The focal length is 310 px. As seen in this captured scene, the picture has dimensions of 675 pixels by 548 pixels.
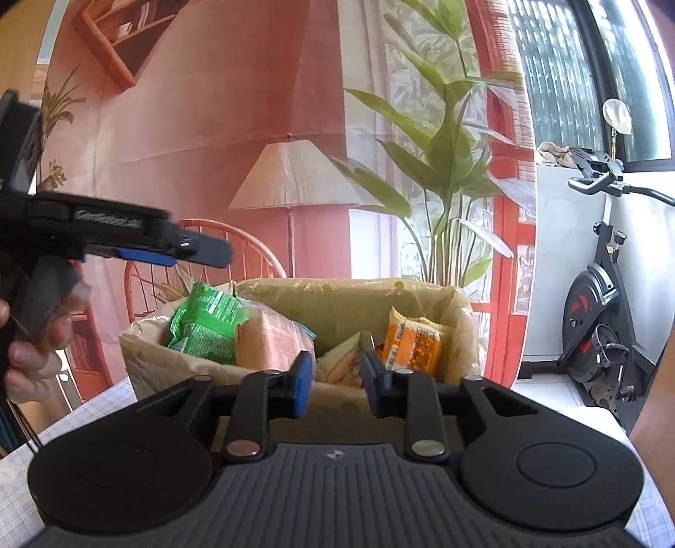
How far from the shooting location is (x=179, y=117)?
51.0 centimetres

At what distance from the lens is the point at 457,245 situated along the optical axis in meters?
0.555

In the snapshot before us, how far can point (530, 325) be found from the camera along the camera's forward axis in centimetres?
138.5

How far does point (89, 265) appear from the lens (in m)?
0.590

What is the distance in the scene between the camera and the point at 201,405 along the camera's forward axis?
7.3 cm

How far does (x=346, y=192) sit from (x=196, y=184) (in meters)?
0.289

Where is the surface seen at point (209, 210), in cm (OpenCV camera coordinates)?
(-24.1, -13.5, 55.8)

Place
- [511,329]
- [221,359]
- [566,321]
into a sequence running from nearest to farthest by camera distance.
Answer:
[221,359], [511,329], [566,321]

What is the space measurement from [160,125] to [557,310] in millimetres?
1761

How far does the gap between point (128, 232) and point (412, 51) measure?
59.2cm

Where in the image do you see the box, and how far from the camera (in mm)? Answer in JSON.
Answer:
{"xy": [338, 299], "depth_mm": 373}

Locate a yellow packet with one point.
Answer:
[342,365]

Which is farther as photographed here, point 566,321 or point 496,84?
point 566,321

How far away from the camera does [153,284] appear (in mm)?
599

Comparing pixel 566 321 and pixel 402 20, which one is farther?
pixel 566 321

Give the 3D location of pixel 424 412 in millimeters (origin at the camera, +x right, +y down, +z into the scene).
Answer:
(22, 32, 70)

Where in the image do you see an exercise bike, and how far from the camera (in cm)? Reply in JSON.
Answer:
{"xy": [599, 337], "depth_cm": 64.4}

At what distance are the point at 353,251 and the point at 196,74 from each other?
0.483 m

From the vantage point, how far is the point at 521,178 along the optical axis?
0.524m

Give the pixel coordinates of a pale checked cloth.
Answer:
(25,455)

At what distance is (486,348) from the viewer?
1.991 ft
